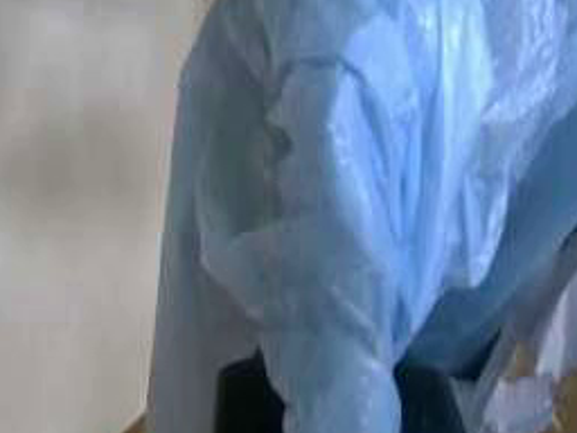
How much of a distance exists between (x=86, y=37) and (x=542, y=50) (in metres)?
0.25

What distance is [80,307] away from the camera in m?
0.43

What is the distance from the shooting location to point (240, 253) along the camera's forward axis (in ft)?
0.35

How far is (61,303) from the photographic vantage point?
1.370 feet

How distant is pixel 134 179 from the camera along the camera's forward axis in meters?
0.41

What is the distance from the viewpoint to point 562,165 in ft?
0.57

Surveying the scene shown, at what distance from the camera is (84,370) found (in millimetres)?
462

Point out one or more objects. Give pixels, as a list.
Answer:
- light-blue bag (445, 138)

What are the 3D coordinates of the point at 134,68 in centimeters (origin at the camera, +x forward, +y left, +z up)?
(36.9, 7.7, 5.4)

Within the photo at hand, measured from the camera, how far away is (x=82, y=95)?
13.88 inches

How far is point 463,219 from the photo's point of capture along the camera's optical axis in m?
0.12

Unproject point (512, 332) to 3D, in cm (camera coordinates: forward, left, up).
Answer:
(20.5, -6.2, -2.5)
